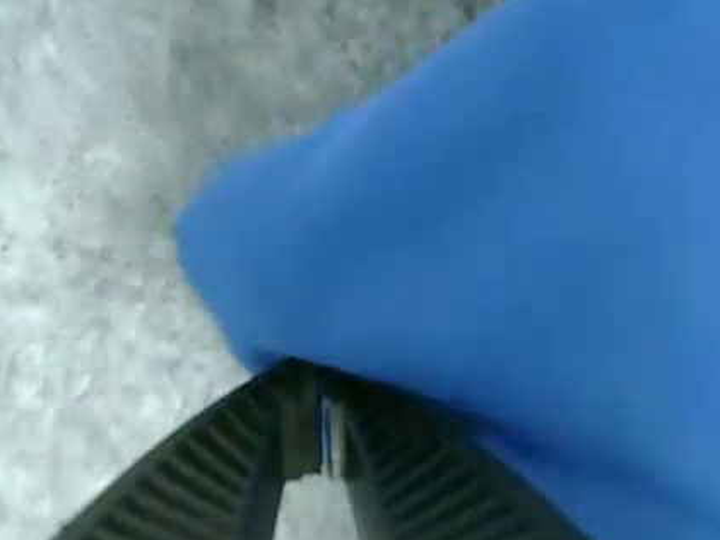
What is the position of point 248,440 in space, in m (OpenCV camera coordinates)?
(-0.015, 0.023, 0.107)

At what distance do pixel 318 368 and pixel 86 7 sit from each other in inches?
2.50

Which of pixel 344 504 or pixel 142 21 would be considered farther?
pixel 344 504

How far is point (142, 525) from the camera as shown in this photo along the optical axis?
0.091m

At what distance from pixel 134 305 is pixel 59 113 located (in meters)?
0.032

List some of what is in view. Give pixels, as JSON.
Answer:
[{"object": "blue shirt", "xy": [642, 228]}]

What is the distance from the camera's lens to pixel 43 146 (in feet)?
0.388

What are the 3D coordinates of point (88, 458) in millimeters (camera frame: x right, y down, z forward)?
(-46, 32, 134)

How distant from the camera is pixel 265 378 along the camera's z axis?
117mm

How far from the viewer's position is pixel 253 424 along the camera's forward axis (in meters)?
0.109

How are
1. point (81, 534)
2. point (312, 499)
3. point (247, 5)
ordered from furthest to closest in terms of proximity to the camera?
point (312, 499) > point (247, 5) > point (81, 534)

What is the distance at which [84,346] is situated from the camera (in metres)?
0.128

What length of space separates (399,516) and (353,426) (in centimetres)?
2.1

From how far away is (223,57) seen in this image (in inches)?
4.47

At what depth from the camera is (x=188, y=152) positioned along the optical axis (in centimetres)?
11.8

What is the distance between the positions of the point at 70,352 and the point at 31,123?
0.037 meters

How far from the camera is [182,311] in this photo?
0.125 metres

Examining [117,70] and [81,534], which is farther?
[117,70]
